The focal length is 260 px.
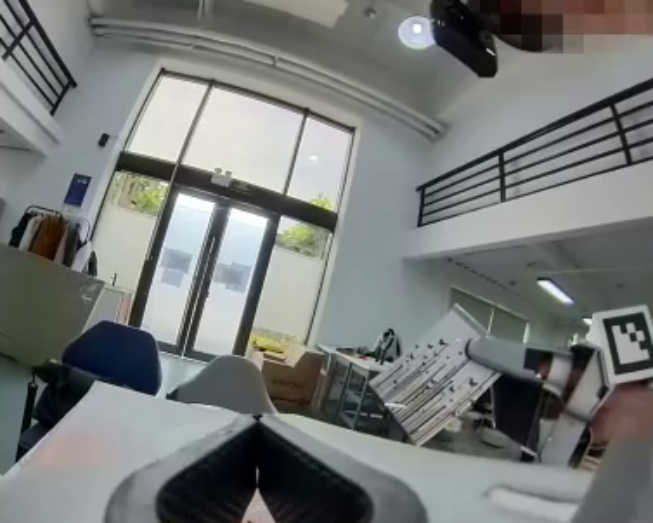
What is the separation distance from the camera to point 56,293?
1602 mm

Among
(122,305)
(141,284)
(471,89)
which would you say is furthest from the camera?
(471,89)

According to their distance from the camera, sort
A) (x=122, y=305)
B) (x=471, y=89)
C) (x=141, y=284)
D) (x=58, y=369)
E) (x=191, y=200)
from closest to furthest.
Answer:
(x=58, y=369) < (x=122, y=305) < (x=141, y=284) < (x=191, y=200) < (x=471, y=89)

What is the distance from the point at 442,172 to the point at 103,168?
531.8 centimetres

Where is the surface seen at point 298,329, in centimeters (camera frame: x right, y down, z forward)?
(-40.4, 105.3, 394.1)

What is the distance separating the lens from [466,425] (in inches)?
174.35

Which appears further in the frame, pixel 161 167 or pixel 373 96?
pixel 373 96

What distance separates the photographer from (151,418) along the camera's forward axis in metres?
0.451

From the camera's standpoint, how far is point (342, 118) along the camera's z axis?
177.92 inches

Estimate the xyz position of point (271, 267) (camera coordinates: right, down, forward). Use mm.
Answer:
(-824, 84, 3880)

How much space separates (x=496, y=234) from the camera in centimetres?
304.9

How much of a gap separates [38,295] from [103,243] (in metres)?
1.550

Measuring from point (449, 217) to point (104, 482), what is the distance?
4.504m

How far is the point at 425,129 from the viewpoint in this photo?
467.8cm

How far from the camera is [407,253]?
4.415 meters

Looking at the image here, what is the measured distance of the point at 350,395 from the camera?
8.547ft

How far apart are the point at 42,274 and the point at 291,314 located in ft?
10.728

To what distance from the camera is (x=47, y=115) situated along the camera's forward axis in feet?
6.609

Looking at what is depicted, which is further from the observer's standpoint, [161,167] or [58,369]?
[161,167]

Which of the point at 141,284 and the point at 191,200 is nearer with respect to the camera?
the point at 141,284

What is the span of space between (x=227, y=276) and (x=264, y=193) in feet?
4.559

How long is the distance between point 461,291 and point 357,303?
2.385m

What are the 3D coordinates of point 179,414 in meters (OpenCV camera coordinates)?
(-0.358, 0.392, 0.523)
